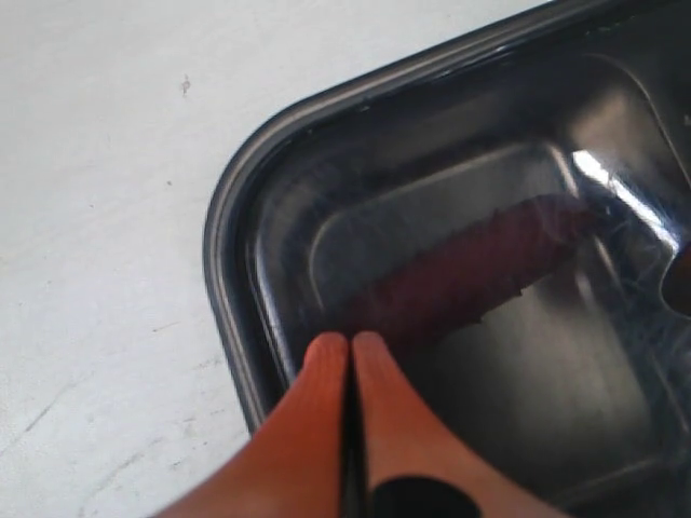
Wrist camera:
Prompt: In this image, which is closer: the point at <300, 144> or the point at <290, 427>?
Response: The point at <290, 427>.

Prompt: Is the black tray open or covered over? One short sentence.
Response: The tray is open at the top.

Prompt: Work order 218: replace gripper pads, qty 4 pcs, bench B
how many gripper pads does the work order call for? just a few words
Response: 4 pcs

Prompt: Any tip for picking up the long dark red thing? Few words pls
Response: Grip gently around its middle

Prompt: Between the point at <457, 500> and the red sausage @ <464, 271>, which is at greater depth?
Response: The red sausage @ <464, 271>.

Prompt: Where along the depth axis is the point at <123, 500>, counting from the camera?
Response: 0.174 m.

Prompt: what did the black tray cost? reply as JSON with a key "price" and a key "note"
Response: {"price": null, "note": "can't tell the price from a photo"}

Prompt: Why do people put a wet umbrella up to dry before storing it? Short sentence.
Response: Drying it open helps prevent mildew and rust.

